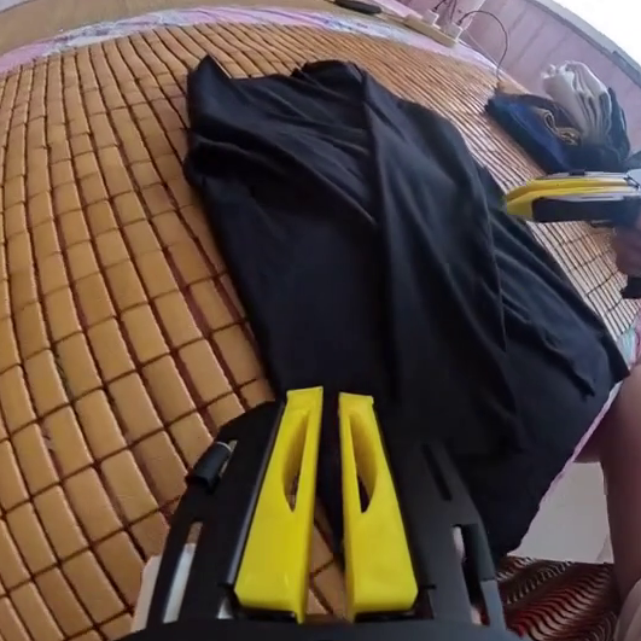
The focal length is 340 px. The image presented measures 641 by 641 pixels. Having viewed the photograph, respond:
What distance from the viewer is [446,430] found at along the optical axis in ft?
0.840

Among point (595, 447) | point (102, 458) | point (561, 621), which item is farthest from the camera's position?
point (595, 447)

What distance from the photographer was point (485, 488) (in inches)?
9.45

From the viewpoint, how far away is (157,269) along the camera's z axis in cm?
26.0

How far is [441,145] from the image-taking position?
17.04 inches

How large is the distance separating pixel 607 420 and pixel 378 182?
0.516 m

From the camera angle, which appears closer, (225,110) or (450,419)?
(450,419)

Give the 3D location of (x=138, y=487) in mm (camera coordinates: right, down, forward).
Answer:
(-119, 101, 183)

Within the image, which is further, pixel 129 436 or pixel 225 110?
pixel 225 110

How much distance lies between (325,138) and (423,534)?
39.4 cm

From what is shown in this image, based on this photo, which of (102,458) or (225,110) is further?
(225,110)

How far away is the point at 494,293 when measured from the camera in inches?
13.04

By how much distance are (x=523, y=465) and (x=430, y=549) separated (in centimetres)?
27.4

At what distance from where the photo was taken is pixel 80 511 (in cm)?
16.2

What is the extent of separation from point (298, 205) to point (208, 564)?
0.972 ft

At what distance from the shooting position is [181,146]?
344 millimetres

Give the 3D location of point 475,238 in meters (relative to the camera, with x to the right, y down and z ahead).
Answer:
(0.170, -0.098, 0.359)

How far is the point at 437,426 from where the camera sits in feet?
0.837

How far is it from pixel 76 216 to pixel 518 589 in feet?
2.467

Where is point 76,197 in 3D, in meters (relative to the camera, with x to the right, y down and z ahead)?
(-0.234, -0.130, 0.278)

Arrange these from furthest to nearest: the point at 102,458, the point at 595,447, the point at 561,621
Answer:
the point at 595,447 → the point at 561,621 → the point at 102,458

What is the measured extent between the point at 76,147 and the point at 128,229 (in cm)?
16.7

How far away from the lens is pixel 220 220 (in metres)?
0.280
